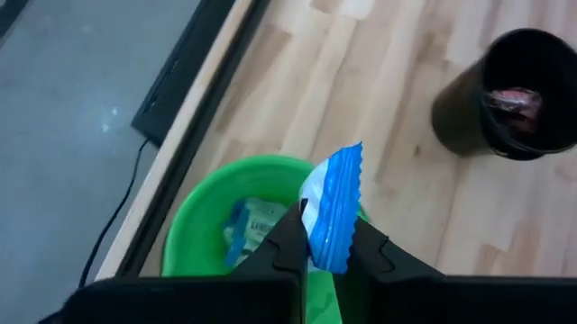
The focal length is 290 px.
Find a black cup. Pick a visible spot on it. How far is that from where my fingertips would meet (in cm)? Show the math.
Where the fingertips would meet: at (318, 215), depth ~ 11.0 cm
Black cup: at (527, 61), depth ~ 36.6 cm
Forward = object depth - fingertip depth = 36.6 - 11.0 = 25.6 cm
Right of the fingertips ~ 29.0 cm
Down from the fingertips ~ -15.0 cm
Total distance = sqrt(forward**2 + right**2 + down**2) = sqrt(25.6**2 + 29.0**2 + (-15.0)**2) = 41.5 cm
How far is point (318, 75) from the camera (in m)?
0.41
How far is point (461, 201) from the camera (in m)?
0.41
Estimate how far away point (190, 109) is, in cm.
36.7
